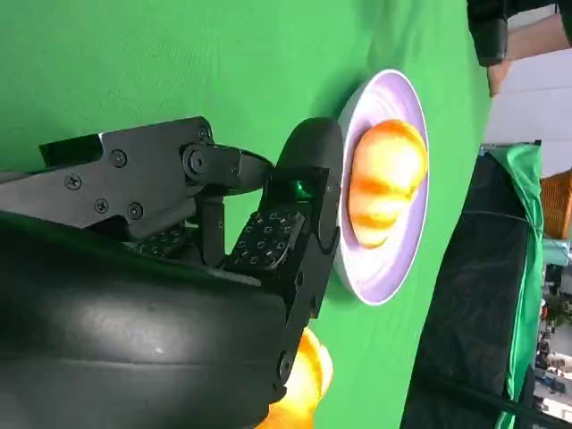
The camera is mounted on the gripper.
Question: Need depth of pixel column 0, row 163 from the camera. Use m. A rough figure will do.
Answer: 0.12 m

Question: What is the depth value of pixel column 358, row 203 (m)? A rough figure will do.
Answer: 0.29 m

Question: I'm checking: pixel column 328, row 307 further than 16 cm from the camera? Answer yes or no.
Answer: Yes

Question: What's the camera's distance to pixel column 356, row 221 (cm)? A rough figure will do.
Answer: 29 cm

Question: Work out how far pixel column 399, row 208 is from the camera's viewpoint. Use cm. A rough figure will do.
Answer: 29 cm

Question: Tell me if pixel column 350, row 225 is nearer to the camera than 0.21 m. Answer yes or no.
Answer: No

